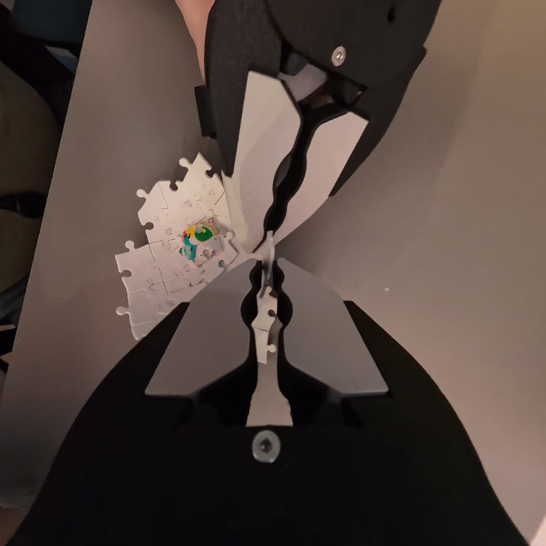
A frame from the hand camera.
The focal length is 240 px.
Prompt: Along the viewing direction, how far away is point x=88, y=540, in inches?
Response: From where the picture was taken, point x=88, y=540 is about 1.5 inches away.

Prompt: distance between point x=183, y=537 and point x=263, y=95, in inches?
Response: Between point x=183, y=537 and point x=263, y=95, the distance is 5.0 inches.

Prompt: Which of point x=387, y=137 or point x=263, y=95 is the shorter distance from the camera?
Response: Of the two, point x=387, y=137 and point x=263, y=95, the one nearest the camera is point x=263, y=95.

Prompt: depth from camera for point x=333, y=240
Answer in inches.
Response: The distance between the lens and point x=333, y=240 is 6.9 inches.

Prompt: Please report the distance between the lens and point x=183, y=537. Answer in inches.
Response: Measured from the camera, point x=183, y=537 is 1.5 inches away.

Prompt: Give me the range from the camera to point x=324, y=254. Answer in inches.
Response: By my estimate, point x=324, y=254 is 7.0 inches from the camera.

